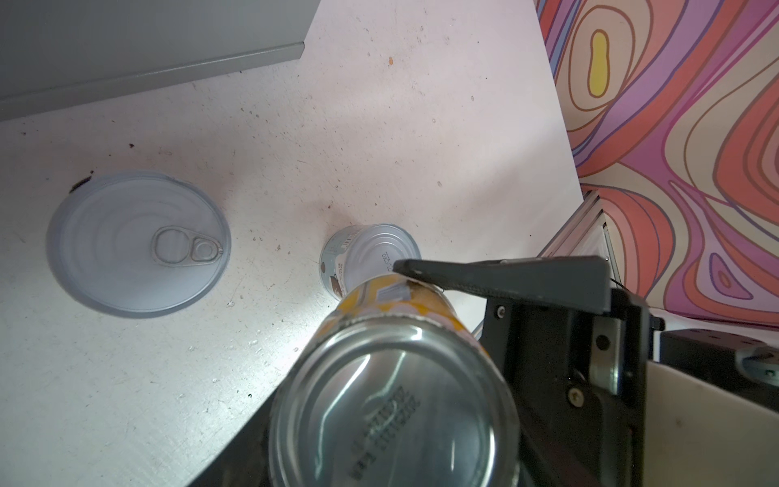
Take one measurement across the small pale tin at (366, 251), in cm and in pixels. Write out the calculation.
Real size ≈ 8.7 cm
Endpoints: (320, 275), (406, 231)
Apparent size = sqrt((406 - 320)^2 + (275 - 231)^2) = 97 px
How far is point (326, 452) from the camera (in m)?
0.068
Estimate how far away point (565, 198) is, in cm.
48.9
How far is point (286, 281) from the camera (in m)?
0.242
